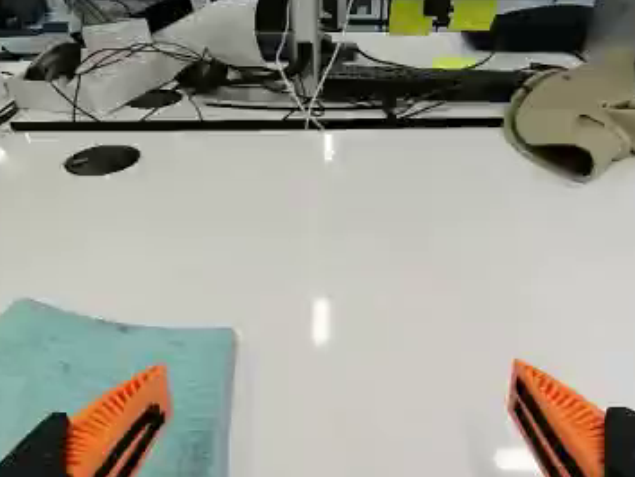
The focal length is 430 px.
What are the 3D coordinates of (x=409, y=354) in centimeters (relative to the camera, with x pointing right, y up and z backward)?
(6.4, -8.0, -28.7)

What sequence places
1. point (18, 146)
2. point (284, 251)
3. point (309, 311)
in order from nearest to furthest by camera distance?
1. point (309, 311)
2. point (284, 251)
3. point (18, 146)

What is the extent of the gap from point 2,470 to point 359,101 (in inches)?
27.38

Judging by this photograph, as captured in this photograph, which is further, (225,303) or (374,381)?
(225,303)

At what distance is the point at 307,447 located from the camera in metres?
0.232

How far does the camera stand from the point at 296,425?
0.243 m

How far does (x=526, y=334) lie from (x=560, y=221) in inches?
7.11

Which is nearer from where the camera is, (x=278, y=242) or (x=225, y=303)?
(x=225, y=303)

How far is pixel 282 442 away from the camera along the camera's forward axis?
0.234 meters

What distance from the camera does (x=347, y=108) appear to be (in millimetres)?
700

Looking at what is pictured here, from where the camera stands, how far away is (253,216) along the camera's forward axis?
445mm

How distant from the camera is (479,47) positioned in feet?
3.259

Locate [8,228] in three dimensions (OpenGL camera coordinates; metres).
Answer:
(-0.298, 0.008, -0.426)

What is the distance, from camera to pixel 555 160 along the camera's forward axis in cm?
53.5

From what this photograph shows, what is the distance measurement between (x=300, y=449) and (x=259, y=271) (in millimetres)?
167

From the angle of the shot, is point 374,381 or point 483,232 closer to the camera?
point 374,381

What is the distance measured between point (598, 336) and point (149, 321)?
0.328 m

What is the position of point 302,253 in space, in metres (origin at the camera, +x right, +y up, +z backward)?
(-0.014, -0.015, -0.388)

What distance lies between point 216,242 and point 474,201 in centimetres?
27.3

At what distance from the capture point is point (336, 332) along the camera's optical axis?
30.6cm

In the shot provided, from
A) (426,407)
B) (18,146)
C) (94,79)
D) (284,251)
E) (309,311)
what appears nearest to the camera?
(426,407)

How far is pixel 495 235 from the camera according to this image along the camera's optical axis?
40.9 centimetres

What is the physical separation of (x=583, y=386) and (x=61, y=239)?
447 mm
